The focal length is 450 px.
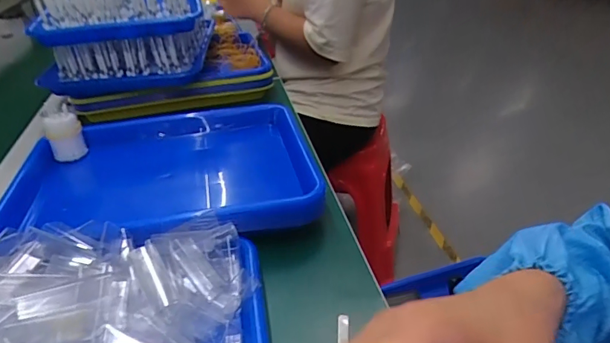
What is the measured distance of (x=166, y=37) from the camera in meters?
0.72

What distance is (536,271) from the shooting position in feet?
0.86

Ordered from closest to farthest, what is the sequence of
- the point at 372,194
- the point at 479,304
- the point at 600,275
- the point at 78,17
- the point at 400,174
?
the point at 479,304 → the point at 600,275 → the point at 78,17 → the point at 372,194 → the point at 400,174

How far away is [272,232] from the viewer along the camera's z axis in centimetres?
46.1

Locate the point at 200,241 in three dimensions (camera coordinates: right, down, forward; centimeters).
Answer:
(-9.9, 6.6, 42.4)

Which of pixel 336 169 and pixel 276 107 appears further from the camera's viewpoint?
pixel 336 169

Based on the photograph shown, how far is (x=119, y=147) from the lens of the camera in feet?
2.00

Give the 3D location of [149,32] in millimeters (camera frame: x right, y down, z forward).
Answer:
(-247, -220, 709)

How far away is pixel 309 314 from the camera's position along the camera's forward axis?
48.9cm

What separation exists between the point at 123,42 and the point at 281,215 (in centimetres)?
43.5

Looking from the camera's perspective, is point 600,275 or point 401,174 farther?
point 401,174

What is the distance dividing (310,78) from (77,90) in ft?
1.96

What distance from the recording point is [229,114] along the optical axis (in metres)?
0.66

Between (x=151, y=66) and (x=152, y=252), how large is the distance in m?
0.48

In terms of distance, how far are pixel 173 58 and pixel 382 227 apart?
34.74 inches

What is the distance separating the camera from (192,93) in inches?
29.71

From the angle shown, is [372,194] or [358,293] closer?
[358,293]

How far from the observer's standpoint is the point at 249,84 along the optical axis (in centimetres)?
79.1

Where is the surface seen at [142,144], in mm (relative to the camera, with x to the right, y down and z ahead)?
(-225, -38, 617)

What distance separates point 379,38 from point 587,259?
87.0 cm

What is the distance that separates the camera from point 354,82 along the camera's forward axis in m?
1.13

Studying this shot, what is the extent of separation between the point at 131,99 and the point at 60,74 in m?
0.12

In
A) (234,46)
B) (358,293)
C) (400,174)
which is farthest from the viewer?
(400,174)
